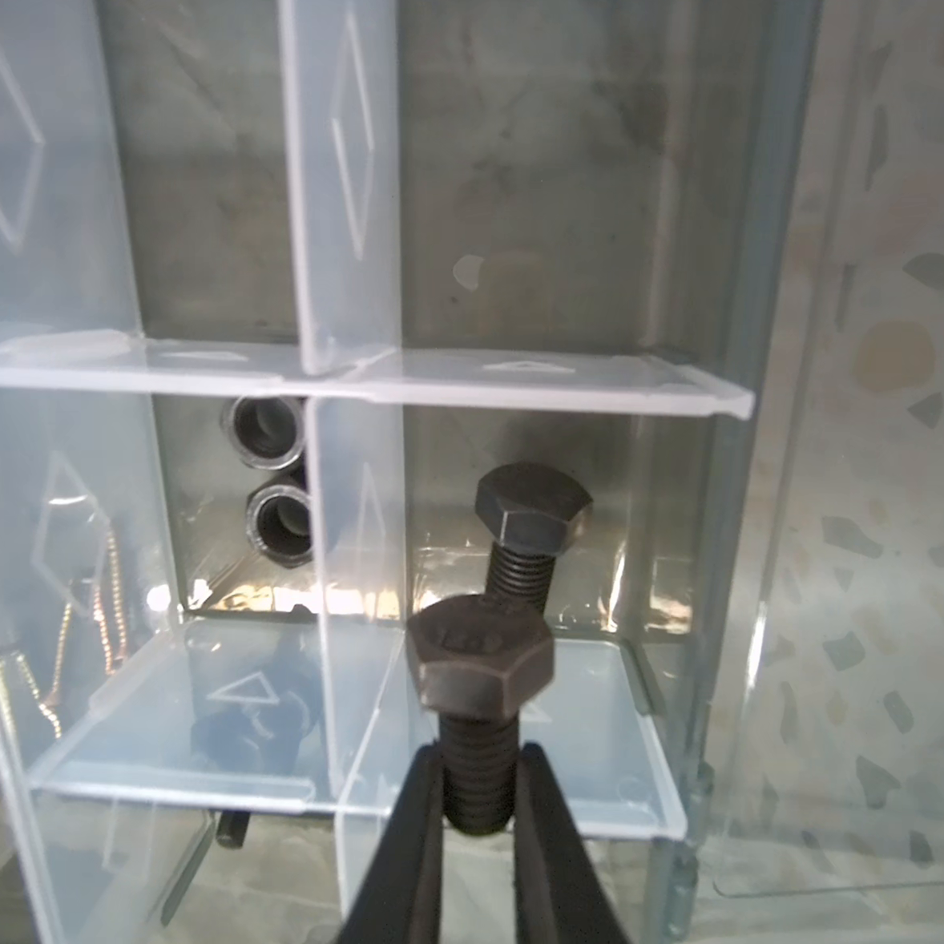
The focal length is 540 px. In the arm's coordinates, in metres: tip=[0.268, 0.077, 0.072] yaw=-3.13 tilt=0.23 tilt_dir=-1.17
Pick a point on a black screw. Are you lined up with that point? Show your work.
Black screw: pixel (480, 663)
Spot straight below the gripper: (475, 776)
Gap right in the picture: about 0.002 m
Gap up in the picture: about 0.027 m
Picture right, in the arm's axes = (cos(yaw), sin(yaw)) = (cos(-3.13), sin(-3.13)) = (-1.000, -0.012)
Picture up, in the arm's axes = (-sin(yaw), cos(yaw)) = (0.012, -1.000)
Move = gap right * picture right + gap up * picture up = 0.002 * (-1.000, -0.012) + 0.027 * (0.012, -1.000) = (-0.002, -0.027) m
Goal = tip + move = (0.268, 0.077) + (-0.002, -0.027) = (0.266, 0.050) m
Length of the move = sqrt((-0.002)^2 + (-0.027)^2) = 0.027 m
Lined up (within 0.02 m)? 0.027 >= 0.02, so no
